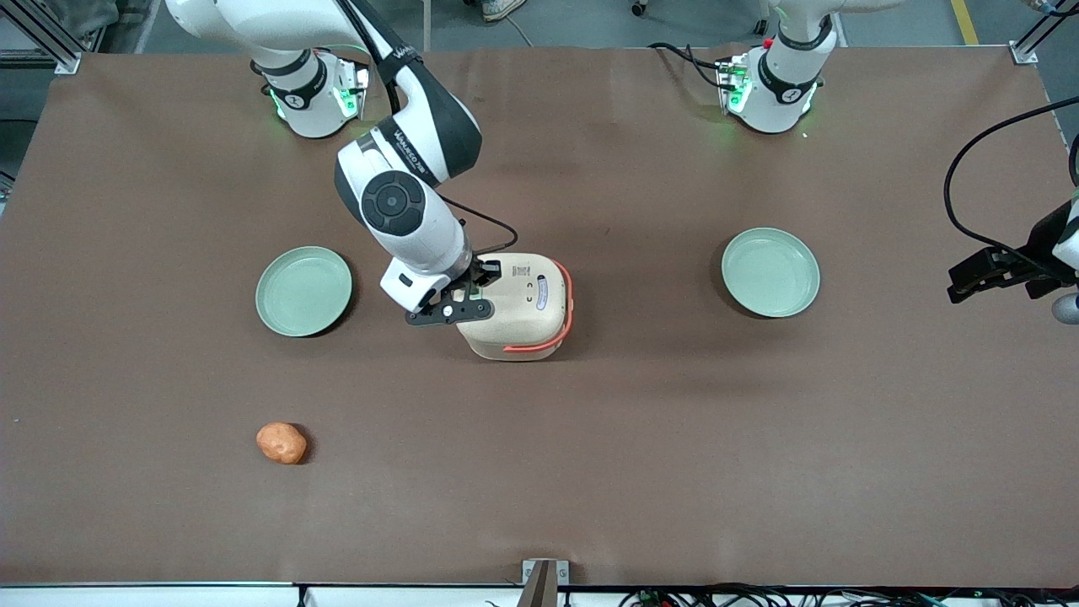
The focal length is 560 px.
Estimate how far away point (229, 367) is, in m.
1.102
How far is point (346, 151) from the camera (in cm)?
63.1
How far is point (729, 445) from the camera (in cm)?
102.9
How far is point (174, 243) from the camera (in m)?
1.206
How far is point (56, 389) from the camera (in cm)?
109.1
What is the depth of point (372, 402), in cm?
107.9
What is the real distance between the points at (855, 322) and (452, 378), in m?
0.810
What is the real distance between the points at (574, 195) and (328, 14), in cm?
70.3
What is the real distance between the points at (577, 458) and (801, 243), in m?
0.643
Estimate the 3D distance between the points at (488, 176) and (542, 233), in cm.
18.6
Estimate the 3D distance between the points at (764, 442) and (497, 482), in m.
0.501
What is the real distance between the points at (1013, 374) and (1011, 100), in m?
0.685
